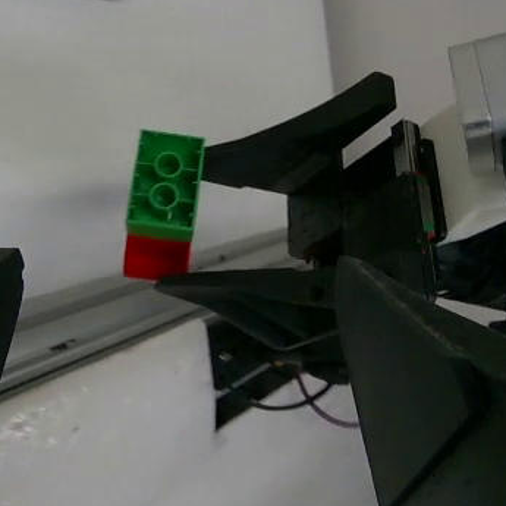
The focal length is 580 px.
The green brick at [170, 159] has a width of three centimetres.
